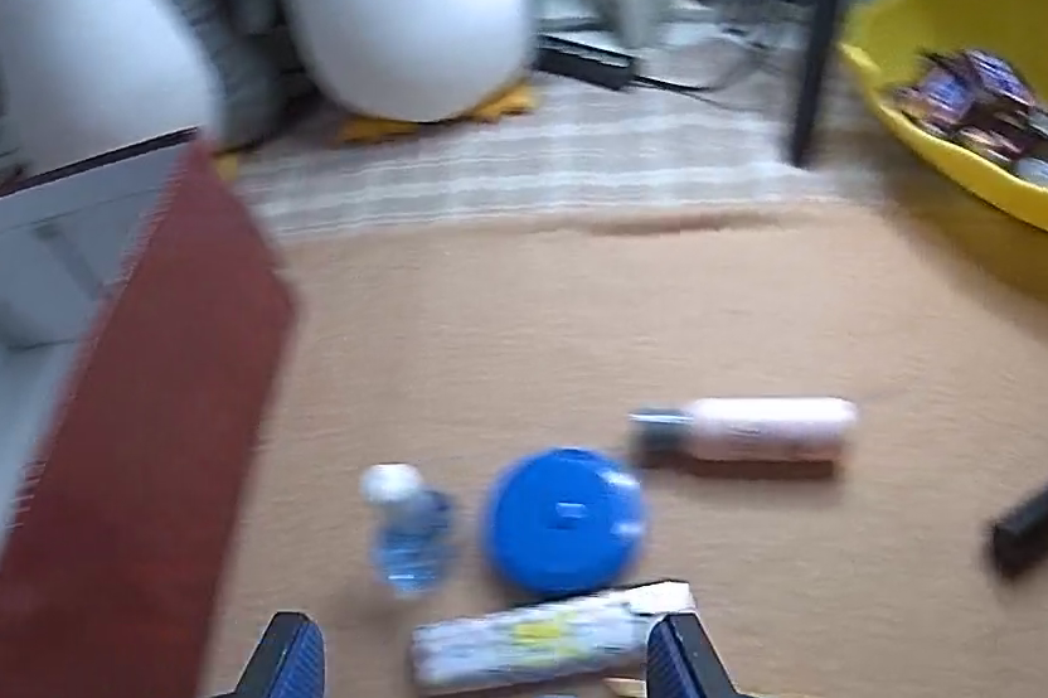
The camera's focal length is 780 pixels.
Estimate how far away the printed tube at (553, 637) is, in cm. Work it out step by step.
Actual size ≈ 2.4 cm
Edges: (547, 603), (561, 681)
Size in the image = sqrt((561 - 547)^2 + (681 - 603)^2) = 79 px
Distance from the camera = focal length * actual size / size in the image = 780 * 2.4 / 79 = 23.7 cm
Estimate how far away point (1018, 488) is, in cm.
22.0
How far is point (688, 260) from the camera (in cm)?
30.4
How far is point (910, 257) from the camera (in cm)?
28.1
